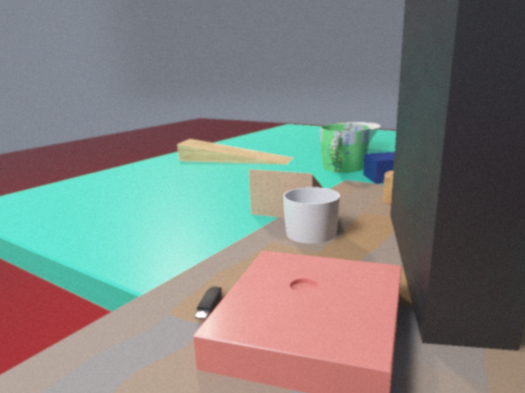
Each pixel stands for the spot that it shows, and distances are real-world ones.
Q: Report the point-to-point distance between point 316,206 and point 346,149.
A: Approx. 25.5 cm.
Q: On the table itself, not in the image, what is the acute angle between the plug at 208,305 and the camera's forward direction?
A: Approx. 11°.
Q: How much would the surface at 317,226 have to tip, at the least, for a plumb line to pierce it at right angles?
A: Approx. 86°.
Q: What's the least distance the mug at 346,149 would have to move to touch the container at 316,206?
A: Approx. 17.2 cm.
